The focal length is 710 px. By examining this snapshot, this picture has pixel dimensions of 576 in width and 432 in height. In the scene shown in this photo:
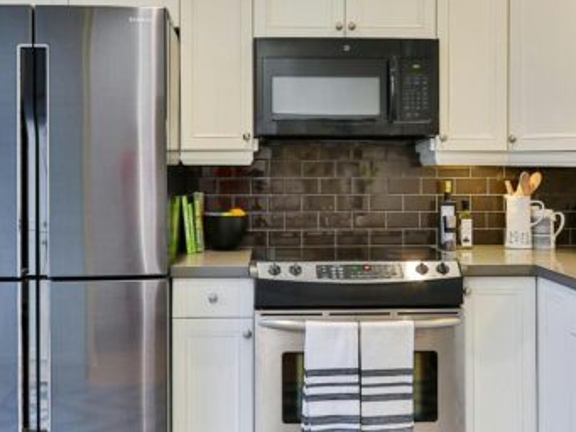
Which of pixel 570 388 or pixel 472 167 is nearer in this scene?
pixel 570 388

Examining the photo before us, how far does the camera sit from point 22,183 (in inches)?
97.4

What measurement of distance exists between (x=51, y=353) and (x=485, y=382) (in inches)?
61.8

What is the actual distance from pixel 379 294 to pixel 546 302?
0.61 m

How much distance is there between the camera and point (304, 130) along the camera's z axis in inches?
114

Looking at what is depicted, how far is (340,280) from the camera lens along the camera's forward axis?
257 centimetres

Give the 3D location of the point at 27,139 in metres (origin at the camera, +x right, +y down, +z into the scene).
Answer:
(-0.89, -0.27, 2.47)

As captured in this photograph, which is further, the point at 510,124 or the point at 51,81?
the point at 510,124

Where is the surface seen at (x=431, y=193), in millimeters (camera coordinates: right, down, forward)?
(656, -107, 3192)

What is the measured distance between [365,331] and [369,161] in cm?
93

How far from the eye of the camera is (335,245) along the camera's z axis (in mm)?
3150

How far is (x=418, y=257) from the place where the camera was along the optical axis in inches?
107

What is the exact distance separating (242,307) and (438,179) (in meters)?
1.12

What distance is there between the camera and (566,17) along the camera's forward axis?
108 inches

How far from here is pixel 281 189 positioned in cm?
319

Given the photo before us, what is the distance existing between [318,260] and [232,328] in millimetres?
405

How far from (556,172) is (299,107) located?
1229mm

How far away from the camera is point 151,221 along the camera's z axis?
2518 mm

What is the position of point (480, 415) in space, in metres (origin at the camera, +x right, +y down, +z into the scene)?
(0.72, 0.74, 2.66)

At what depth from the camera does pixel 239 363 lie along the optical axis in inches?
105
